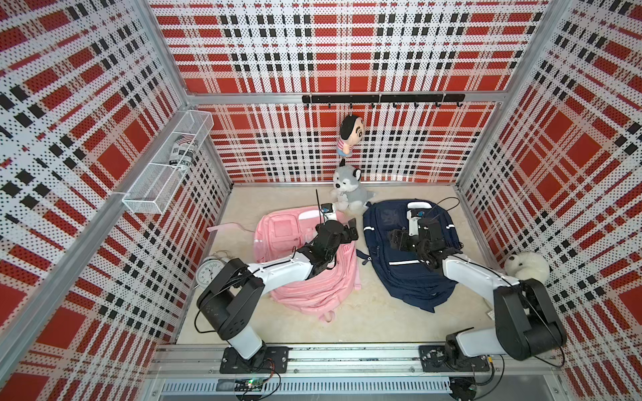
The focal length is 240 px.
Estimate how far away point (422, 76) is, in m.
0.879
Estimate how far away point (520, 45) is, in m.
0.808
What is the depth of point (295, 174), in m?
1.265
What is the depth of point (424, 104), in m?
0.964
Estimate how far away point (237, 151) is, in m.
1.126
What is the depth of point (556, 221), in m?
0.741
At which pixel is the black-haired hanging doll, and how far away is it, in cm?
(352, 126), 92.0 cm
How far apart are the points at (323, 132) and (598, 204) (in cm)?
90.5
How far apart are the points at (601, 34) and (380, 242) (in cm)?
83.6
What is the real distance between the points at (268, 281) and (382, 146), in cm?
85.0
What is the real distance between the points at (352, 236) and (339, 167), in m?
0.342
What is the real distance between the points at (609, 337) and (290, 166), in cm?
120.8
